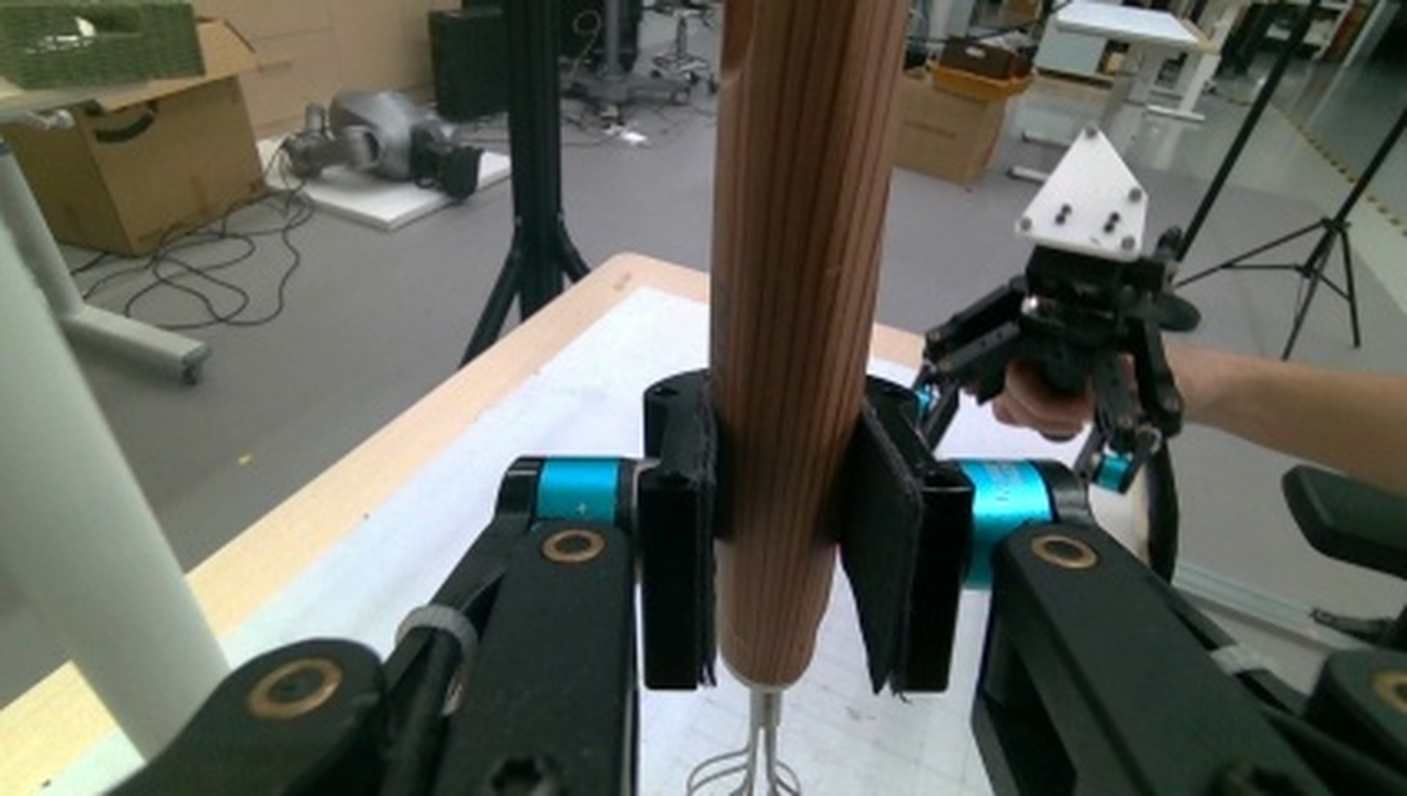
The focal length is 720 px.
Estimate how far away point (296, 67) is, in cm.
261.5
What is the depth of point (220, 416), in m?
1.483
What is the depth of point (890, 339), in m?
0.760
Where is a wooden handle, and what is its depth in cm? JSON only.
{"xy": [814, 51], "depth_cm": 7.0}
